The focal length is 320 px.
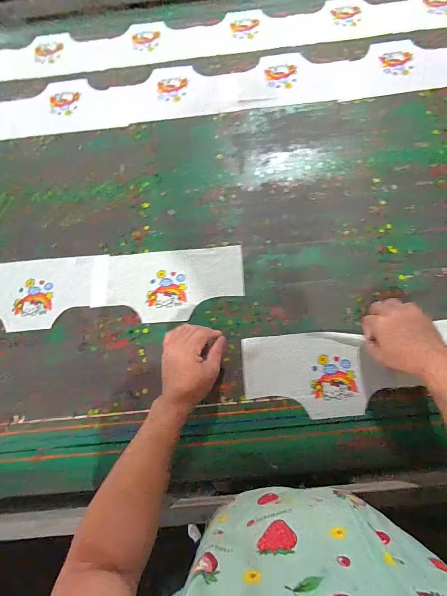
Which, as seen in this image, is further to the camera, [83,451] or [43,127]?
[43,127]

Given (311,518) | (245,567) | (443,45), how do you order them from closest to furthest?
(245,567), (311,518), (443,45)

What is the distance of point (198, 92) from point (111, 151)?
25.4cm

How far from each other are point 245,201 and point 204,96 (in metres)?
0.304

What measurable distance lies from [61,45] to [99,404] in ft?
3.068

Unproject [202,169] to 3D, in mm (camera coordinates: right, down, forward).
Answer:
(-42, -282, 728)

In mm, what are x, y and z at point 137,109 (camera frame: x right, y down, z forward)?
(-201, -452, 811)

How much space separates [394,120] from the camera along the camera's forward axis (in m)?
0.713

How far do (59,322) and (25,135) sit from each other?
1.550 ft

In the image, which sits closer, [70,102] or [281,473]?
[281,473]

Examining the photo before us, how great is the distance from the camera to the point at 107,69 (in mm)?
874

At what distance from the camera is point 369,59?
0.780 meters

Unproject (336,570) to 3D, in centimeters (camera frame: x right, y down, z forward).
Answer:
(11.0, 26.3, 29.0)

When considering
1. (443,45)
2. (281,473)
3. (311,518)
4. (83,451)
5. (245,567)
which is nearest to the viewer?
(245,567)

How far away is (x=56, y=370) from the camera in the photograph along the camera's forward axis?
62.9cm

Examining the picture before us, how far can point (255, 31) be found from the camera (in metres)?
0.851

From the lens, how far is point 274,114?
0.760 meters

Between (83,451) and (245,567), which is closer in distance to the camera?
(245,567)

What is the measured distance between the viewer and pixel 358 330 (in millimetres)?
570

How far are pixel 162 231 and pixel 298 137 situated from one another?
37.8 centimetres

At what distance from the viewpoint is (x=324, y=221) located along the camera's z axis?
659mm

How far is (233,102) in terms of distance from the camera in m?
0.783

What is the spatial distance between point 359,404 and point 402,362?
0.129m
